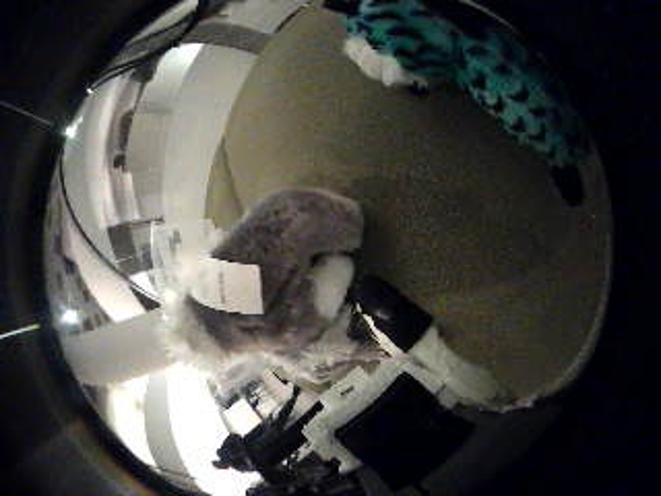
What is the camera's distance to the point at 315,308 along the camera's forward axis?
0.294 ft

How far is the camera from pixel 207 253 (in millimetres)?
72

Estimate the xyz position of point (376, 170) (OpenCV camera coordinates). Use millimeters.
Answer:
(34, -52, 101)

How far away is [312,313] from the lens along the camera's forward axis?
8.8 centimetres

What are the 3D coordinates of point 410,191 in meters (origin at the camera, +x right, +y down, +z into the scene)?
(0.052, -0.034, 0.090)

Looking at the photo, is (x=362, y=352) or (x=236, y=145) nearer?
(x=362, y=352)

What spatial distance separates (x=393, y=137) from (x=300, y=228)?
0.087 metres

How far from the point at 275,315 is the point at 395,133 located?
0.132 meters

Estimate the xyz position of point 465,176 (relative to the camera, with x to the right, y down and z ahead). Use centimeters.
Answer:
(7.9, -3.9, 6.7)

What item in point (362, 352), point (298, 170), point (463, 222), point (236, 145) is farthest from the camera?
point (236, 145)

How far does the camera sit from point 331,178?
0.127 metres

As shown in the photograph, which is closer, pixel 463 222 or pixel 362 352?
pixel 463 222

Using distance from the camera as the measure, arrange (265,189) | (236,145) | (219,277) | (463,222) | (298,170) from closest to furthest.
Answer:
(219,277) < (463,222) < (298,170) < (265,189) < (236,145)

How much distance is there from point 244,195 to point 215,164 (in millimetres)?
240

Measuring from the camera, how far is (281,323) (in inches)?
2.90

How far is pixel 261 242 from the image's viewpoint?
0.233 feet

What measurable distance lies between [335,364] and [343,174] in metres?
0.152

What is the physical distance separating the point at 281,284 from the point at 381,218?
0.257ft

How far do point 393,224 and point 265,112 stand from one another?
9.55 inches

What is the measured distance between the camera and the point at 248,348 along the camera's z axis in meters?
0.067

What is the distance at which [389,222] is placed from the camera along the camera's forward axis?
103 mm

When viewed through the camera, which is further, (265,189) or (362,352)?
(265,189)

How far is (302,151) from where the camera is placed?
14.4cm
